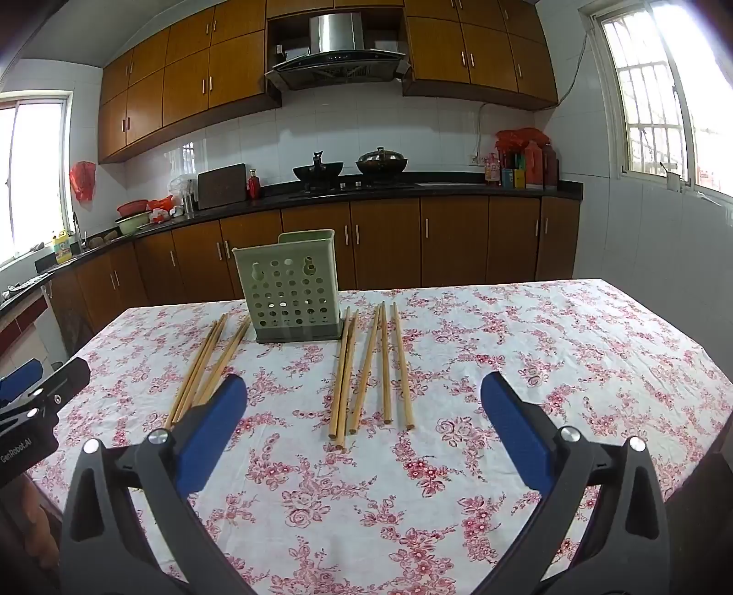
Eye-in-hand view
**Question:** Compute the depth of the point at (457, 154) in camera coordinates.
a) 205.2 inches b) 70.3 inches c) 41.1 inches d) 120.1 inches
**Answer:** b

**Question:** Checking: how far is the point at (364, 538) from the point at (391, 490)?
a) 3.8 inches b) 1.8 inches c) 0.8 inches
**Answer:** b

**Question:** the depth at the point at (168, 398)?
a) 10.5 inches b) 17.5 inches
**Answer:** a

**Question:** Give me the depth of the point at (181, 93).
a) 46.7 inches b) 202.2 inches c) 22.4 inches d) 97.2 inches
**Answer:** a

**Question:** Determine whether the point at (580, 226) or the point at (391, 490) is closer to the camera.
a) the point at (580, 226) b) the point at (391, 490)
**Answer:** b

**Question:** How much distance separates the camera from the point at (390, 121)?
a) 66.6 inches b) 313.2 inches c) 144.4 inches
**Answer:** a

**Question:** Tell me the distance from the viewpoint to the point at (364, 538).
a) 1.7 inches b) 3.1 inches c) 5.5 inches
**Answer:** c

